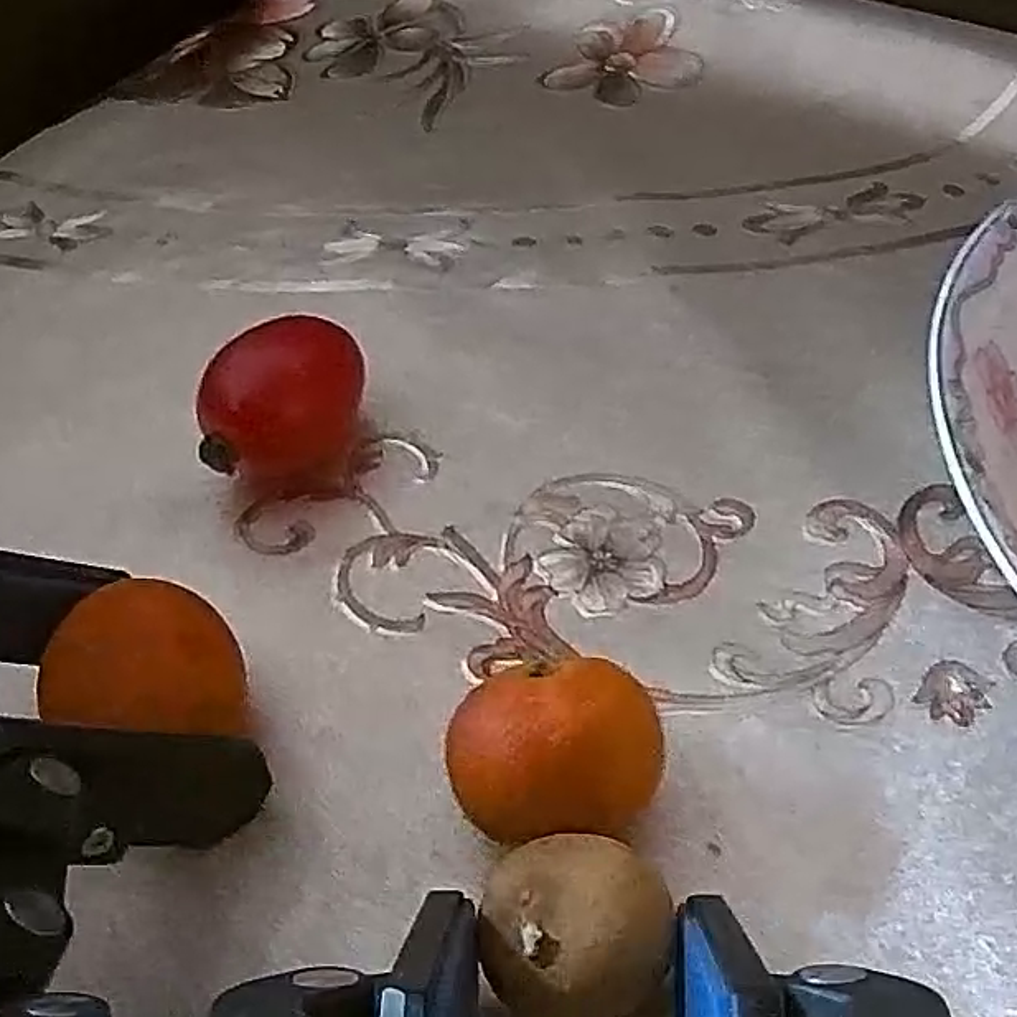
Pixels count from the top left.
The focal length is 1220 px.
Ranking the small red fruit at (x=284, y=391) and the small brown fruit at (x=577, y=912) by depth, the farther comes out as the small red fruit.
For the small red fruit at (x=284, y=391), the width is 3 cm.
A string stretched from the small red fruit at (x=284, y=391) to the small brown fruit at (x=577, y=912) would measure 13 cm.
